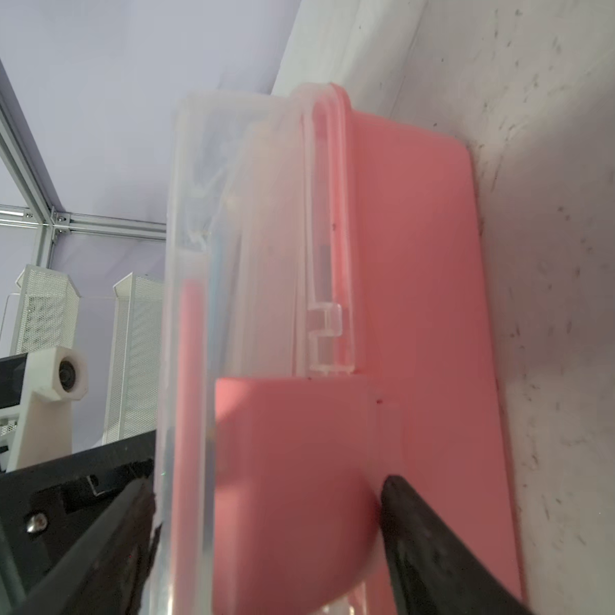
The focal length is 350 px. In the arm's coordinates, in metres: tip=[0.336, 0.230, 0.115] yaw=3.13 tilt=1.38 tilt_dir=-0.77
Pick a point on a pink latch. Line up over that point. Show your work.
Pink latch: at (288, 426)
Spot straight below the gripper: (546, 482)
Offset right in the image ≈ 0.018 m, after correcting for the viewing angle (in raw pixels, the point is left of the landing spot)
Offset up in the image ≈ 0.018 m
Image right, in the arm's axes = (cos(yaw), sin(yaw)) = (cos(3.13), sin(3.13)) = (-1.000, 0.012)
Image up, in the arm's axes = (-sin(yaw), cos(yaw)) = (-0.012, -1.000)
Move = offset right × image right + offset up × image up = 0.018 × (-1.000, 0.012) + 0.018 × (-0.012, -1.000) = (-0.018, -0.018) m
Goal = tip + move = (0.336, 0.230) + (-0.018, -0.018) = (0.318, 0.212) m
Length of the move = √((-0.018)² + (-0.018)²) = 0.025 m
Lined up to begin with (within 0.02 m)? 0.025 ≥ 0.02, so no
